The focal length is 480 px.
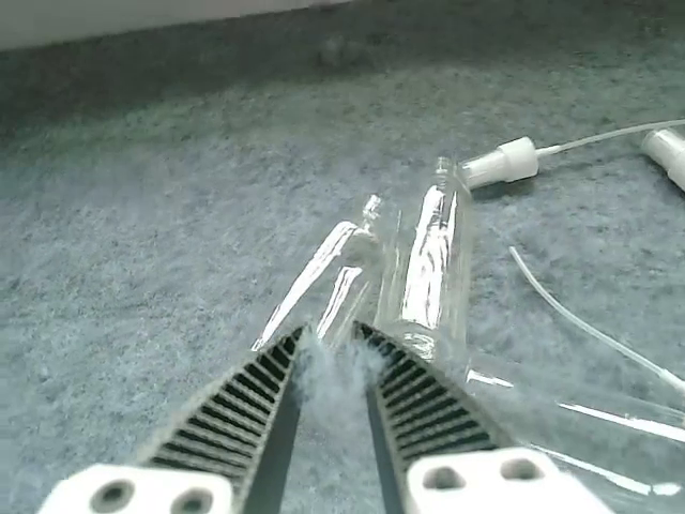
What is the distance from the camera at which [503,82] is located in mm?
344

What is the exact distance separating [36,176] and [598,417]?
1.301 ft

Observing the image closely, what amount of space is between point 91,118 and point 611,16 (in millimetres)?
417

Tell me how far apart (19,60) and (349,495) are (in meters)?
0.510

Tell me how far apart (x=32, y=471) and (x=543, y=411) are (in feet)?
0.800

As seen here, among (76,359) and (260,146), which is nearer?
(76,359)

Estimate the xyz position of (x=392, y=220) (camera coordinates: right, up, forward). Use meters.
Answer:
(0.027, 0.021, 0.264)

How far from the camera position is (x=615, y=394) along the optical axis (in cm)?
21.5

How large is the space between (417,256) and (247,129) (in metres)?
0.191

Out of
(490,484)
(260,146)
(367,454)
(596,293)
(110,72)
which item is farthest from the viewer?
(110,72)

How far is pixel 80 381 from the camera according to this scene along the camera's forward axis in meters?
0.259

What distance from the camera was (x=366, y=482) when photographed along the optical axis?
0.688 feet

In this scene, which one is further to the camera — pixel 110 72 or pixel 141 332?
pixel 110 72

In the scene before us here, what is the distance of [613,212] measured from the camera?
0.269 meters

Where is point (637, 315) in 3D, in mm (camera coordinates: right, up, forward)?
(142, -28, 234)

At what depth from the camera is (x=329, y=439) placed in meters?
0.222

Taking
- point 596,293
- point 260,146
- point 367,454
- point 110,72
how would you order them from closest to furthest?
point 367,454 < point 596,293 < point 260,146 < point 110,72

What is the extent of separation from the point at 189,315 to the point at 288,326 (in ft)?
0.195

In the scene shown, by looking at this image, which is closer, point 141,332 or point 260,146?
point 141,332

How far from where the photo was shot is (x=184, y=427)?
0.090 metres

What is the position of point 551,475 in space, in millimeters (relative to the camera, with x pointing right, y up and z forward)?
(32, -34, 75)

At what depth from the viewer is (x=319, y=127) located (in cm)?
34.7

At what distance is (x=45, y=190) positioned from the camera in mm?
354
